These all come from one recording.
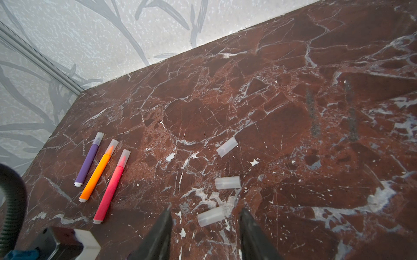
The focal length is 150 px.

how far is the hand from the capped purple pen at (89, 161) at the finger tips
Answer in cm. 39.0
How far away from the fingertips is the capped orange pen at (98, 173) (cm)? 33.2
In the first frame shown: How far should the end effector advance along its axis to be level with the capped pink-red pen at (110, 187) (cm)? 14.8
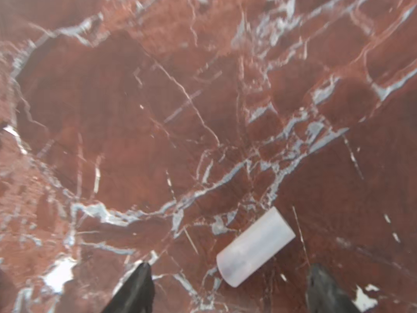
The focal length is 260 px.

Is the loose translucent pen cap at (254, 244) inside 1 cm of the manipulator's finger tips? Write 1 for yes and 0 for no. 0
